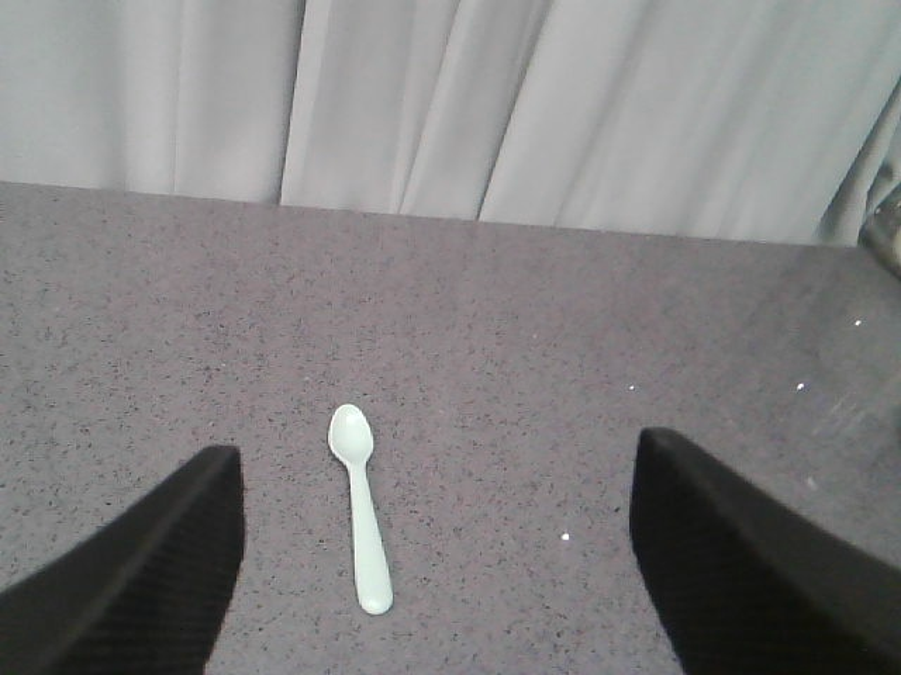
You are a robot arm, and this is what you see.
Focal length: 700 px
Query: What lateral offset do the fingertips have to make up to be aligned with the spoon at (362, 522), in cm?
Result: About 4.3cm to the left, I think.
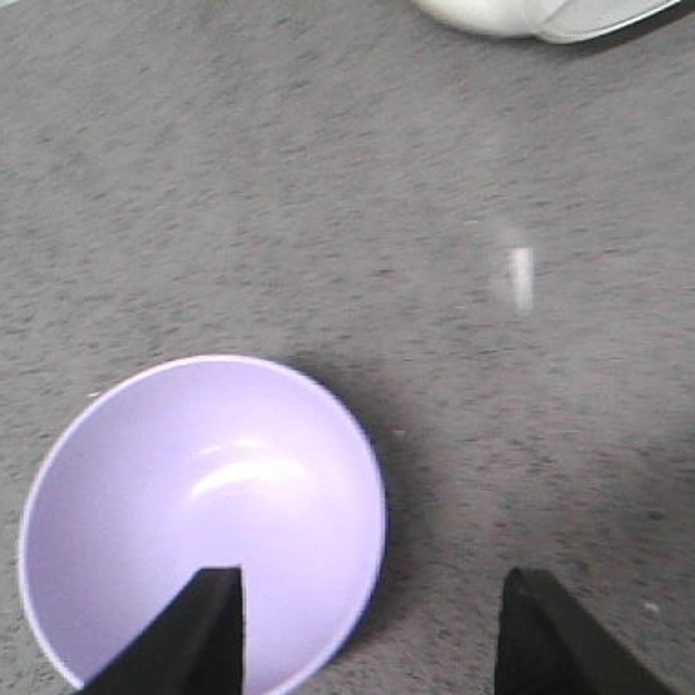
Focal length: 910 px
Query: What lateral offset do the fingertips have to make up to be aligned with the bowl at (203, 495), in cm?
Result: About 6.4cm to the left, I think.
